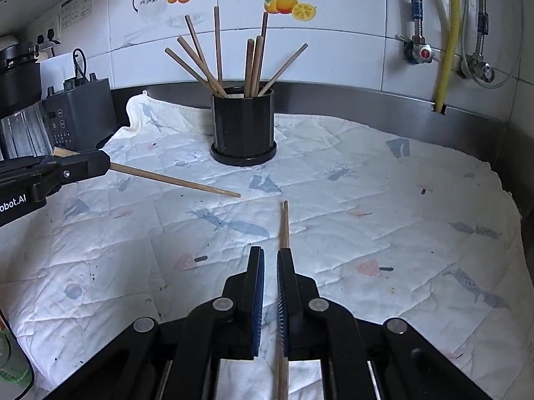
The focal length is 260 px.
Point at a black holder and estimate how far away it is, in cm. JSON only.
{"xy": [242, 121], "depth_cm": 37.4}
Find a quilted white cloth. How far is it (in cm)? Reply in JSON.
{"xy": [406, 228], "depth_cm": 27.1}
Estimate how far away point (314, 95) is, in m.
0.45
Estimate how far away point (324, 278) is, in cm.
21.9
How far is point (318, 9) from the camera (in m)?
0.39
